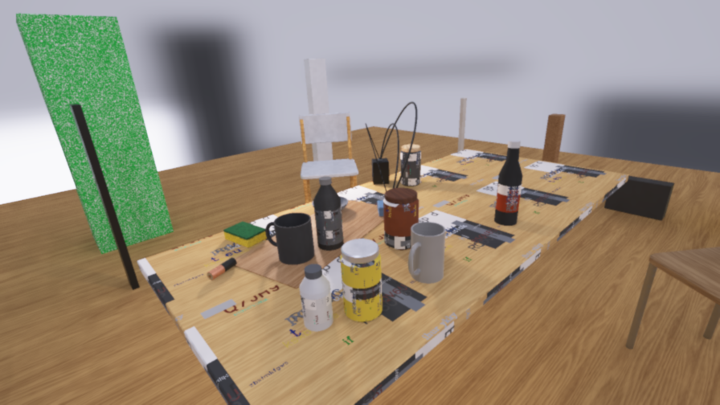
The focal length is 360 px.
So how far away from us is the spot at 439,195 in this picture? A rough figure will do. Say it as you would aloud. One thousand two hundred twenty-eight millimetres
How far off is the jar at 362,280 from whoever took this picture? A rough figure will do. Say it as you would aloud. Six hundred twelve millimetres
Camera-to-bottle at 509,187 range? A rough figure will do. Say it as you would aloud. Nine hundred fifty millimetres
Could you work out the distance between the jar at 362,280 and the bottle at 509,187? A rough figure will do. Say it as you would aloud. Five hundred forty-five millimetres
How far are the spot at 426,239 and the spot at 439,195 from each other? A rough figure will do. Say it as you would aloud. Five hundred thirty-nine millimetres
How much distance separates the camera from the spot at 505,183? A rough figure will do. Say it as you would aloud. Nine hundred fifty-one millimetres
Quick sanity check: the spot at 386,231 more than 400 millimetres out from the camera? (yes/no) Yes
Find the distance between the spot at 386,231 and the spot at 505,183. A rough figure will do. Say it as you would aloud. Three hundred forty-eight millimetres
